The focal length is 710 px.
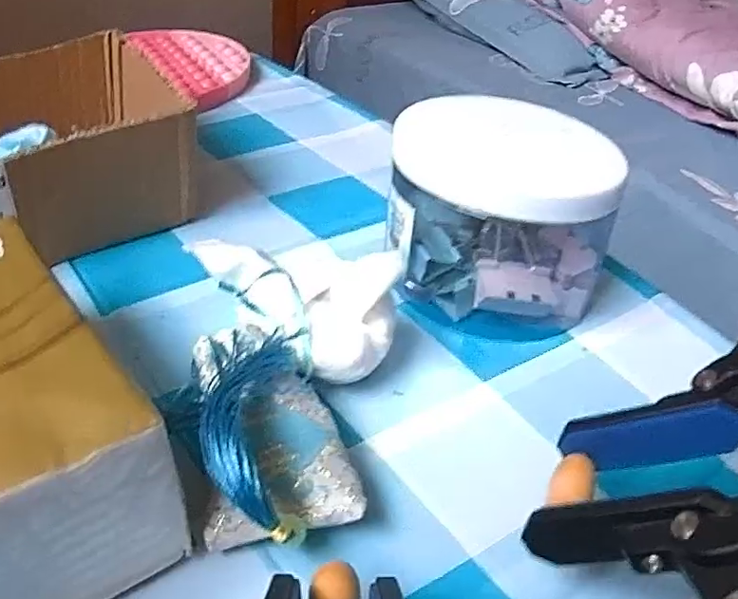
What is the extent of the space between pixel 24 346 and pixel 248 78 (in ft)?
1.263

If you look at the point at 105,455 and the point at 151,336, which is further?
the point at 151,336

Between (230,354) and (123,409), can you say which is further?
(230,354)

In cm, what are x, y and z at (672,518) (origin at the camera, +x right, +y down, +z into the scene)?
(7.0, 4.7, 14.4)

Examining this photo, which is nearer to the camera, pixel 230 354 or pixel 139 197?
pixel 230 354

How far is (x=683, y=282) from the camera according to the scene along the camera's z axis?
2.222ft

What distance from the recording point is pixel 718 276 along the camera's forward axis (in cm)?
64.0

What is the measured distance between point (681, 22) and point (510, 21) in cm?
25.3

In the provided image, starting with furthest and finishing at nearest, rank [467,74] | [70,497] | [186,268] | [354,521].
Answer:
[467,74] > [186,268] > [354,521] > [70,497]

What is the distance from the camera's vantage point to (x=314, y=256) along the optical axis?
33.0cm

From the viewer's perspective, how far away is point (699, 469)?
23.8cm

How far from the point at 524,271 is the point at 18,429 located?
0.644 feet

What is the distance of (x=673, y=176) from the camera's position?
0.723 meters

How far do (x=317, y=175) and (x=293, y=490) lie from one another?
0.779 feet

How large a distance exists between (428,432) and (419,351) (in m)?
0.044

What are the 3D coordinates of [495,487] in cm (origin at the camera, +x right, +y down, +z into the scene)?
(4.2, 6.1, 22.6)

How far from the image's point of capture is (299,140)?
439mm

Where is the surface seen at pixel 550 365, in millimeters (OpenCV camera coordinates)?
(73, 25, 279)

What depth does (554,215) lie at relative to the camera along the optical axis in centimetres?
25.5

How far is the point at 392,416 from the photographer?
0.250 metres

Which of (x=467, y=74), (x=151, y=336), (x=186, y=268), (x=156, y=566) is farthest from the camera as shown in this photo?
(x=467, y=74)

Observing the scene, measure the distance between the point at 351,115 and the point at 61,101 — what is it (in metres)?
0.193

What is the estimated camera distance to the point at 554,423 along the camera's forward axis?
25.3 centimetres
